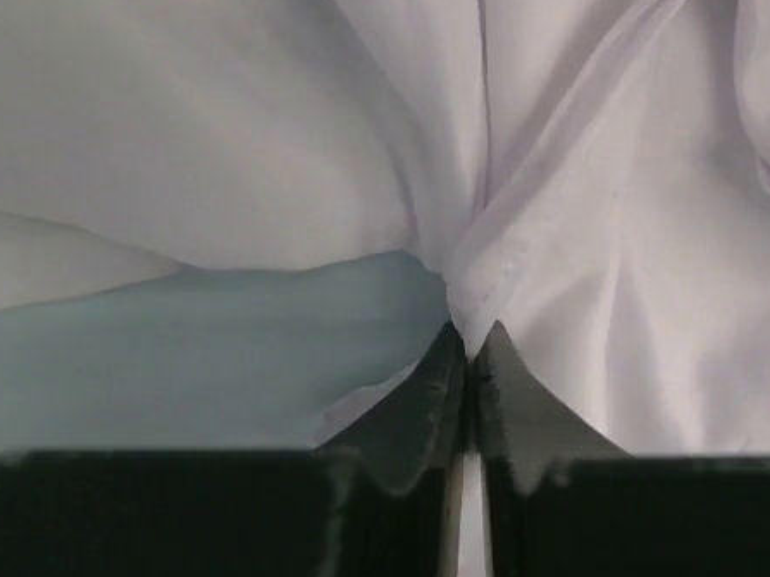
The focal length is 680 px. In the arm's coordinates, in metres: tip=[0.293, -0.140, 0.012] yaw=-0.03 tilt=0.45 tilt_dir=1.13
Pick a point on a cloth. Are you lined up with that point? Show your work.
Cloth: at (681, 97)
Spot straight below the gripper: (463, 321)
Offset right in the picture ~ 0.047 m
Offset up in the picture ~ 0.049 m
Picture right, in the arm's axes = (cos(yaw), sin(yaw)) = (cos(-0.03), sin(-0.03)) = (1.000, -0.030)
Picture up, in the arm's axes = (-sin(yaw), cos(yaw)) = (0.030, 1.000)
Move = offset right * picture right + offset up * picture up = 0.047 * (1.000, -0.030) + 0.049 * (0.030, 1.000) = (0.048, 0.048) m
New position = tip + move = (0.293, -0.140) + (0.048, 0.048) = (0.341, -0.092) m
Distance to move = sqrt(0.048**2 + 0.048**2) = 0.068 m
Lined up (within 0.02 m)? 0.068 >= 0.02, so no
